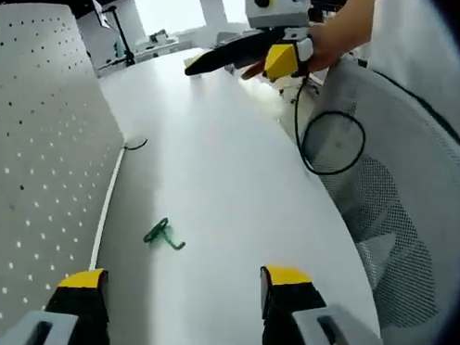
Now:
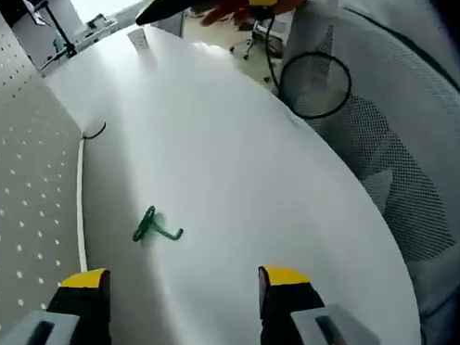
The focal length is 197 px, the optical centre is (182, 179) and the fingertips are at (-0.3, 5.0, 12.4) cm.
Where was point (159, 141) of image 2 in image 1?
[187, 166]
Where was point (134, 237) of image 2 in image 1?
[145, 239]
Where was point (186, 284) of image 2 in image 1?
[183, 292]
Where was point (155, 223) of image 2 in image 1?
[164, 232]
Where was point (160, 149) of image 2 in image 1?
[187, 173]
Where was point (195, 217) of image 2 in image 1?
[199, 235]
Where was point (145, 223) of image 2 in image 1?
[156, 230]
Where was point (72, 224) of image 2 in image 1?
[94, 226]
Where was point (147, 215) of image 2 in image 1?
[160, 224]
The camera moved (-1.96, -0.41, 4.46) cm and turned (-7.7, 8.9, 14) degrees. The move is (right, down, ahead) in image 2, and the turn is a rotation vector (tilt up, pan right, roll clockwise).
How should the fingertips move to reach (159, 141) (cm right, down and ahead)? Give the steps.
In image 1: (187, 166)
Lens distortion: small
Corrected for the turn = (187, 166) rotated by (7.7, -8.9, -14) degrees = (150, 142)
Disparity in x = 150 − 159 = -9 px, too small to triangulate
Depth ≈ 29.3 cm
Right of the camera ≈ -3.6 cm
Down from the camera ≈ -5.7 cm
Offset = (right, down, depth) − fingertips = (-3.6, -5.7, 29.3) − (-0.3, 5.0, 12.4) = (-3.3, -10.7, 16.9) cm
Between the fingers? no
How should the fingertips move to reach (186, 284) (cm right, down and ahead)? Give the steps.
In image 1: (183, 292)
Lens distortion: too large to triangulate
Depth ≈ 17.3 cm
Right of the camera ≈ 0.4 cm
Down from the camera ≈ 10.3 cm
Offset = (right, down, depth) − fingertips = (0.4, 10.3, 17.3) − (-0.3, 5.0, 12.4) = (0.7, 5.3, 4.9) cm
Between the fingers? no
